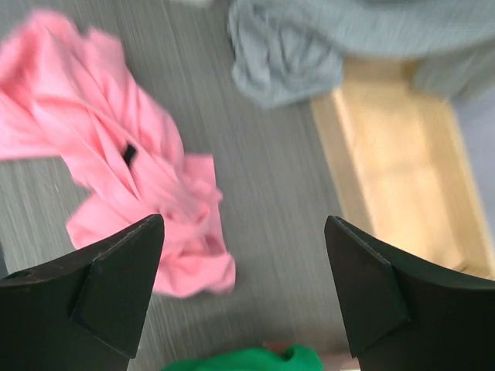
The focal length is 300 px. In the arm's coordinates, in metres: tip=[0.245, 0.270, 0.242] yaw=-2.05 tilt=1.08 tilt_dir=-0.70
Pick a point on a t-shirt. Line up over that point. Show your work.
T-shirt: at (298, 359)
Going straight down, the gripper lands at: (180, 227)
Offset right in the image ≈ 0.083 m
Offset up in the image ≈ -0.106 m
Image right, in the arm's axes = (cos(yaw), sin(yaw)) = (cos(-2.05), sin(-2.05)) = (-0.461, -0.887)
Image up, in the arm's axes = (-sin(yaw), cos(yaw)) = (0.887, -0.461)
Move = offset right × image right + offset up × image up = 0.083 × (-0.461, -0.887) + (-0.106) × (0.887, -0.461) = (-0.132, -0.025) m
Target = tip + move = (0.245, 0.270) + (-0.132, -0.025) = (0.113, 0.245) m
Distance to move = √((-0.132)² + (-0.025)²) = 0.134 m
Already lined up (within 0.02 m)? 0.134 ≥ 0.02, so no
